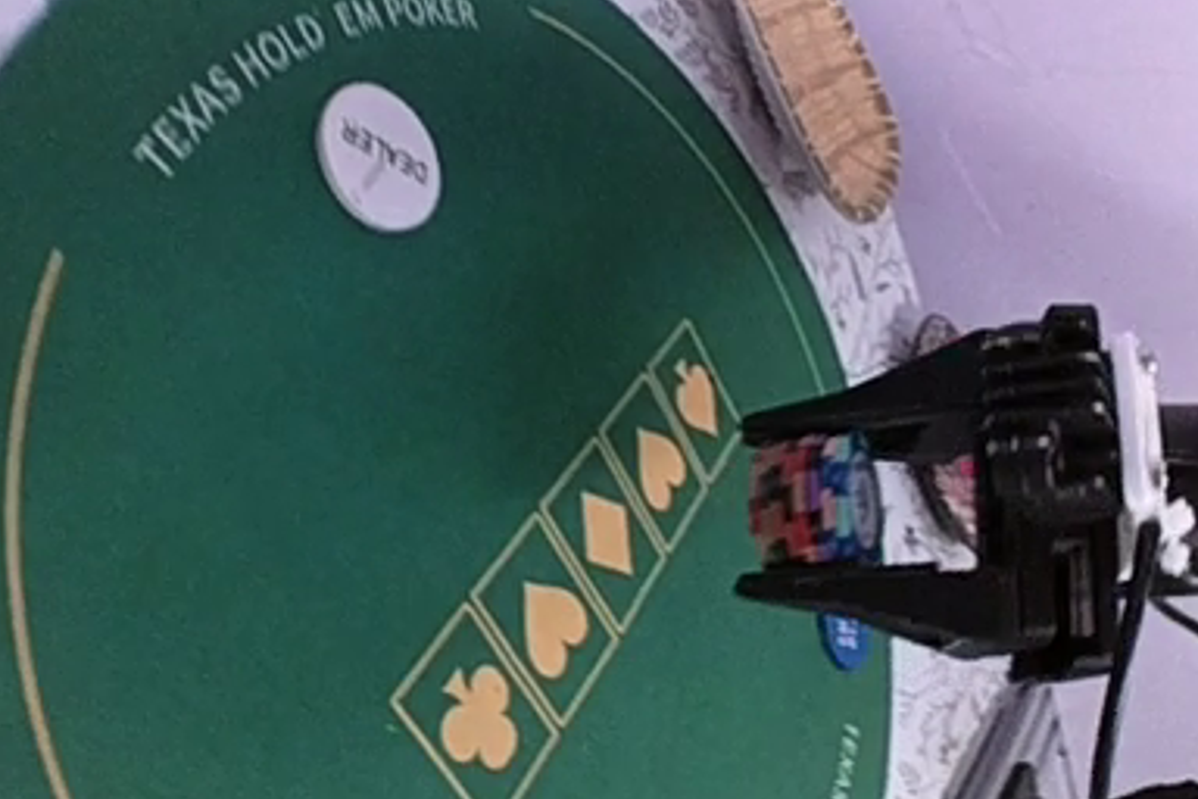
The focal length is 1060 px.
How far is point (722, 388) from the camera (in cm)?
45.1
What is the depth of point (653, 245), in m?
0.436
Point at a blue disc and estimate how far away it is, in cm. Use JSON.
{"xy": [847, 660], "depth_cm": 48.0}
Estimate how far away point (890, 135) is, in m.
0.642
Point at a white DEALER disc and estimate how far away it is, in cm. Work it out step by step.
Location: (375, 151)
Opposite edges: (340, 92), (416, 225)
Size in pixels = sqrt((416 - 340)^2 + (225 - 92)^2) = 153 px
True size ≈ 4.7 cm
Distance from the camera = focal length * true size / size in pixels = 1060 * 4.7 / 153 = 32.6 cm
